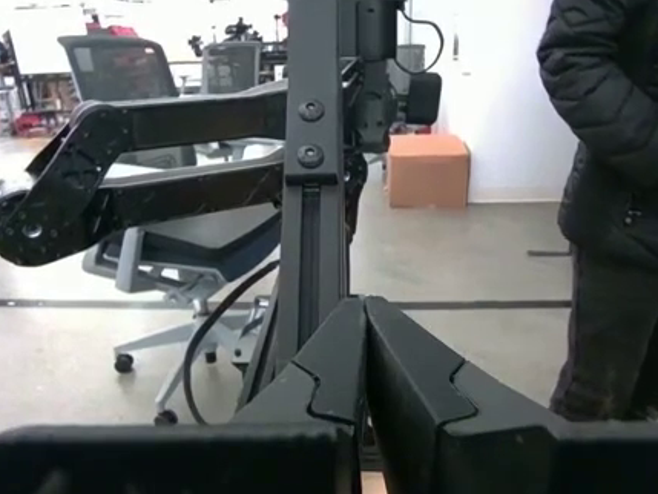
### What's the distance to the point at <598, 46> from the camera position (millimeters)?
644 mm

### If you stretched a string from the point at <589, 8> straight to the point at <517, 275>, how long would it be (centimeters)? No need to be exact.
166 cm

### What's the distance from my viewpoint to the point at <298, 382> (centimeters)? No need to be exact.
7 cm

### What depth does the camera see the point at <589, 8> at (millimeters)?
638 mm

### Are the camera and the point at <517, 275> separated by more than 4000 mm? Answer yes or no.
no

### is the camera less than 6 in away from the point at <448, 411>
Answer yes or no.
yes

